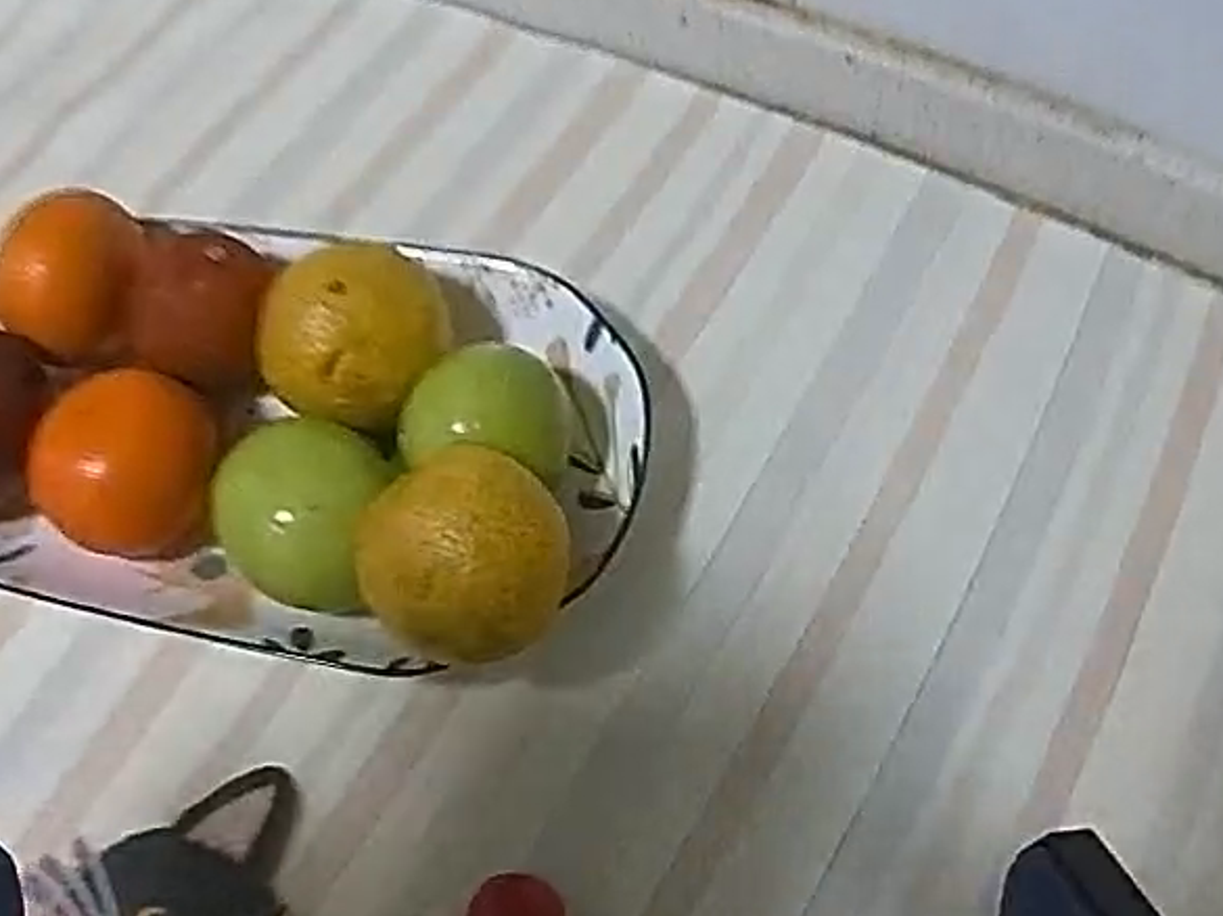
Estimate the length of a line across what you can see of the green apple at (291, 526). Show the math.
True size ≈ 5.5 cm
Edges: (275, 597), (318, 418)
Size in pixels = √((318 - 275)² + (597 - 418)²) = 184 px
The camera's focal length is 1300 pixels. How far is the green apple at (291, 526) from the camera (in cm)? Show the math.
Depth = focal length · true size / size in pixels = 1300 · 5.5 / 184 = 38.9 cm
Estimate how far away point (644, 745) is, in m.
0.383
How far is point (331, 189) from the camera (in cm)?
51.7
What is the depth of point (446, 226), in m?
0.498
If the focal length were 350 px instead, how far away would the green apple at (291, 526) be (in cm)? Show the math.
Depth = focal length · true size / size in pixels = 350 · 5.5 / 184 = 10.5 cm
